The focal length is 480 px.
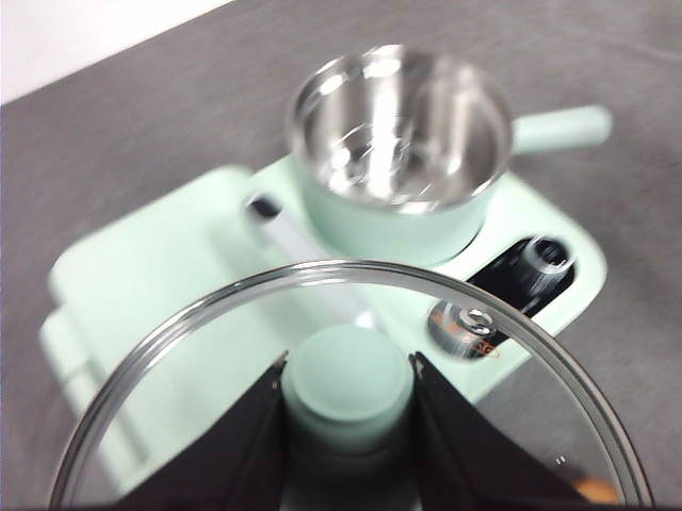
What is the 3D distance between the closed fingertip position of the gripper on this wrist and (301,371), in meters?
0.020

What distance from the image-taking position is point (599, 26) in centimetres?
61.0

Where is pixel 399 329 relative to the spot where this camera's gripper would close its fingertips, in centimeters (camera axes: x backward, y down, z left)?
(-22.7, 2.4, -3.5)

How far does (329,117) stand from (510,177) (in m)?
0.168

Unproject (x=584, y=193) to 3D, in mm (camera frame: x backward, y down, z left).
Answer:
(-480, -62, -232)

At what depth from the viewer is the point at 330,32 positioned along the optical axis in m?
0.609

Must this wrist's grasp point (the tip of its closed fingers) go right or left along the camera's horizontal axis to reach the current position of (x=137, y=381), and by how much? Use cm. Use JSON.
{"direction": "left", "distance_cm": 6.9}

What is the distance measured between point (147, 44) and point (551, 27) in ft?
1.656

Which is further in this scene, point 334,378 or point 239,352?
point 239,352

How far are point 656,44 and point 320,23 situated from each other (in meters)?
0.415

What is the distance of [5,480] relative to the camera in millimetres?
354

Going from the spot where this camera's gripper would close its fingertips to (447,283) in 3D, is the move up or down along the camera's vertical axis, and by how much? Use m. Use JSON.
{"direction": "up", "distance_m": 0.019}

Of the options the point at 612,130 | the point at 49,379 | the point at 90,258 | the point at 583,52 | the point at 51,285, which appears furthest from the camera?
the point at 583,52

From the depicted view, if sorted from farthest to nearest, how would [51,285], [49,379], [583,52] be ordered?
[583,52], [51,285], [49,379]

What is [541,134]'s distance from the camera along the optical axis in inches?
14.37

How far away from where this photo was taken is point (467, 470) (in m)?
0.073

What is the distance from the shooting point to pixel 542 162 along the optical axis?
0.501 metres

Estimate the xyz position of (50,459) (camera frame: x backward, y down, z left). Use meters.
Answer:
(-0.362, 0.152, 0.223)

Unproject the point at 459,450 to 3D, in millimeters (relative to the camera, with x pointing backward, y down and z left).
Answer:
(-78, 31, -18)

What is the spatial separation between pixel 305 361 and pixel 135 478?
23.3 centimetres

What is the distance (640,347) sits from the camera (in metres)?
0.399

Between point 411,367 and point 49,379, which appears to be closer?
point 411,367

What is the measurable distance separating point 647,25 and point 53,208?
723 millimetres

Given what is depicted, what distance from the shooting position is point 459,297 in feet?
0.594

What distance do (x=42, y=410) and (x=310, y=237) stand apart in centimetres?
26.2

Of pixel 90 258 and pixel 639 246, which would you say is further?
pixel 639 246

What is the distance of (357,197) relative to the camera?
30.7cm
